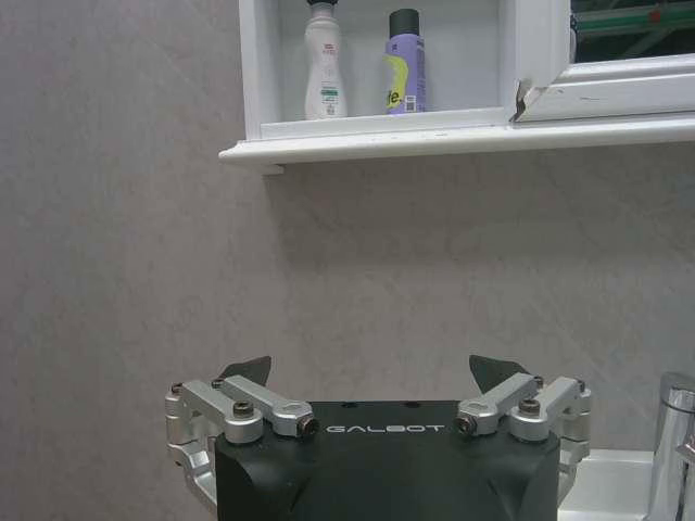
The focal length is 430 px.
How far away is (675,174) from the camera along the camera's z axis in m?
0.488

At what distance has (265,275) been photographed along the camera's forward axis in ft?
1.868

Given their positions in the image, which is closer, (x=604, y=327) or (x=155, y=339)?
(x=604, y=327)

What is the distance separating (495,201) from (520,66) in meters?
0.162

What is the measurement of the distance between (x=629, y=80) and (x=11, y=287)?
831 mm

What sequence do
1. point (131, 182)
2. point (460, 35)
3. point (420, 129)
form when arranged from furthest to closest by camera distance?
point (131, 182), point (460, 35), point (420, 129)

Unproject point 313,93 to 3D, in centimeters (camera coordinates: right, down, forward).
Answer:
(-4.3, -19.9, 49.3)

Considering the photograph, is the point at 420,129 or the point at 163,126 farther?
the point at 163,126

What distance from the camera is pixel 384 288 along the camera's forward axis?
1.800ft

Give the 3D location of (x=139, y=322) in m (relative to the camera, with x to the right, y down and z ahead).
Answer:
(-0.302, 0.083, 0.607)

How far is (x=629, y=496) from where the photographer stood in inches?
19.97

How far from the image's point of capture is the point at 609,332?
0.516 meters

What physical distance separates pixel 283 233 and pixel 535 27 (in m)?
0.358

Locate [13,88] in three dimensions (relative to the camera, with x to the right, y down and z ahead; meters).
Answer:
(-0.475, -0.250, 0.594)

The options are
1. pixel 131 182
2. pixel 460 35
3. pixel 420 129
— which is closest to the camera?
pixel 420 129

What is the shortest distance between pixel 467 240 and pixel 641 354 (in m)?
0.252

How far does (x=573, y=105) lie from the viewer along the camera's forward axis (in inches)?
15.69

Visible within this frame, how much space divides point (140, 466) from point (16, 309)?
0.302 meters

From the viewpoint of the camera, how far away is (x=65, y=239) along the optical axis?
60.9 cm

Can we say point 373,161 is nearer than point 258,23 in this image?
No

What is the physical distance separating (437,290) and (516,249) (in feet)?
0.357

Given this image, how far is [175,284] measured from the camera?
59.1 cm

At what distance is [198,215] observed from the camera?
575 millimetres
